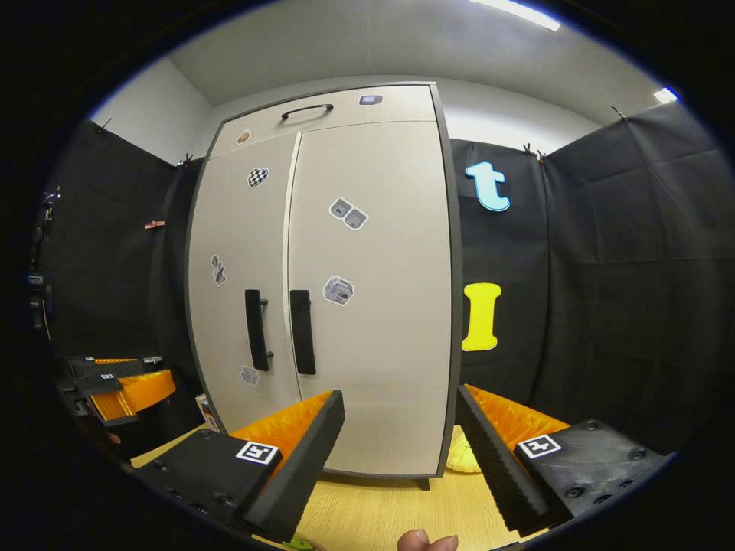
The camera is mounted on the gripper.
Can you tell me whether point column 504, row 252 or point column 407, row 403 is closer to the camera?

point column 407, row 403

distance from camera to point column 598, row 255?

0.668 m

How far does point column 288, row 383 sit from point column 478, row 288?

0.885 m

